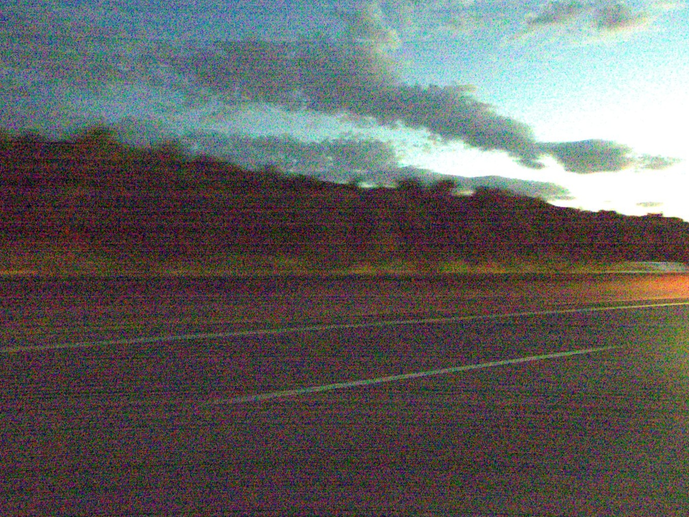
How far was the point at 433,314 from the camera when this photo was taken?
11944 mm

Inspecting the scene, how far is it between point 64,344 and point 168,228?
2737cm

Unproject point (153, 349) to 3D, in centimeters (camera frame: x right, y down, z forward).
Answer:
(-279, 128, 706)

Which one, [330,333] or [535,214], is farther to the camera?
[535,214]

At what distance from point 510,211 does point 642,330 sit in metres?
46.6

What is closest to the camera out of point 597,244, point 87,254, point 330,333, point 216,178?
point 330,333

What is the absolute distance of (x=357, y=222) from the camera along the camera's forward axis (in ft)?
144

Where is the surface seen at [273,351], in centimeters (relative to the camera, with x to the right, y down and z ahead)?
(-104, 132, 718)

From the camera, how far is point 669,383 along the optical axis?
20.3ft

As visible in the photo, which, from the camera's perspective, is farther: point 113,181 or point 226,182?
point 226,182

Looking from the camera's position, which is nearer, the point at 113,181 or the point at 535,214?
the point at 113,181

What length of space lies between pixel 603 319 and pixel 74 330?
37.5 ft

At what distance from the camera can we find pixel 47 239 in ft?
99.3

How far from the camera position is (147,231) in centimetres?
3222

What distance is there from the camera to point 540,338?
8.93 metres

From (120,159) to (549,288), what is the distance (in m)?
29.6

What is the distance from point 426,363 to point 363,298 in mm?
5060

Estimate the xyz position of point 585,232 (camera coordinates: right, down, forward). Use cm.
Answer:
(2941, -302, 6115)

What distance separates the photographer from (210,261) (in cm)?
3339

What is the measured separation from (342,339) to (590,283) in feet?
38.6

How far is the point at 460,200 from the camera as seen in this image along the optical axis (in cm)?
5194

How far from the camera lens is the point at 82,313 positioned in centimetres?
837

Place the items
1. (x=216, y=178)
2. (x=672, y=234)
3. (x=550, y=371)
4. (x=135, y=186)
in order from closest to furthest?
(x=550, y=371)
(x=135, y=186)
(x=216, y=178)
(x=672, y=234)
